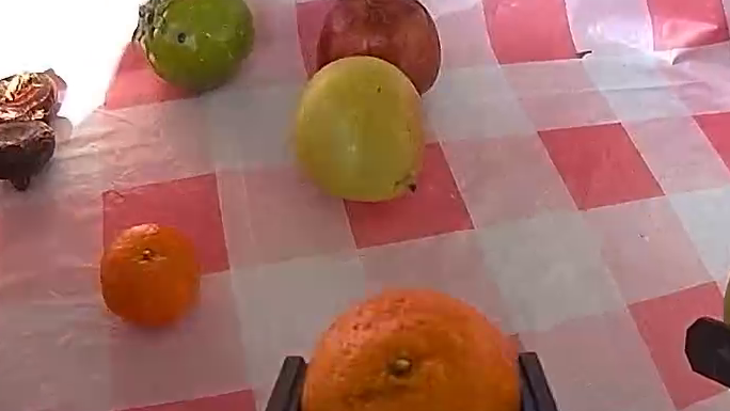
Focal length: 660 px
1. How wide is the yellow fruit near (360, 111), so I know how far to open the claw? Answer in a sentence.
To grasp the yellow fruit near (360, 111), the gripper must open about 0.053 m.
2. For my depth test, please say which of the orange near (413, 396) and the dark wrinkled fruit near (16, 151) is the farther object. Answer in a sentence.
Between the orange near (413, 396) and the dark wrinkled fruit near (16, 151), the more distant from the lens is the dark wrinkled fruit.
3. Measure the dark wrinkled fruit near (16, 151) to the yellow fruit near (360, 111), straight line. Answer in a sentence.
The real-world distance between the dark wrinkled fruit near (16, 151) and the yellow fruit near (360, 111) is approximately 0.157 m.
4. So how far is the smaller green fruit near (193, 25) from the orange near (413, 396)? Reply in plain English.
Straight-line distance, the smaller green fruit near (193, 25) to the orange near (413, 396): 0.244 m.
